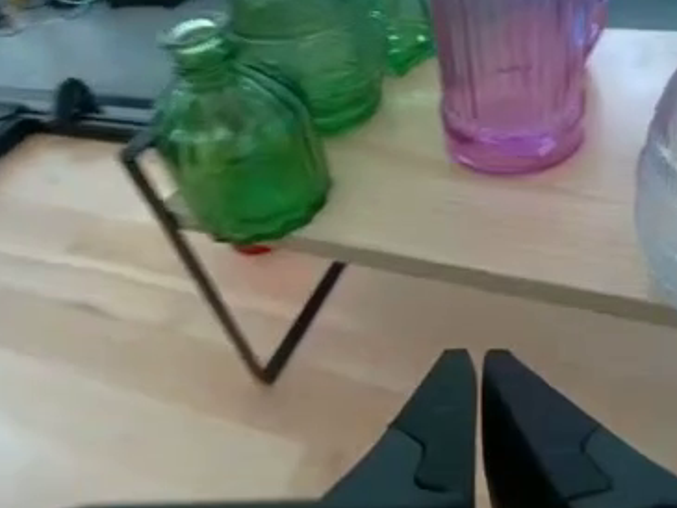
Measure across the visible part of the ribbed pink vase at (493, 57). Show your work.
Real size ≈ 6.2 cm
Opposite edges: (438, 57), (585, 57)
Size in pixels = 585 - 438 = 147 px
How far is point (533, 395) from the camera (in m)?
0.082
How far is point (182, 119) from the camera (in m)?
0.228
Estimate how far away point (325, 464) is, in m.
0.343
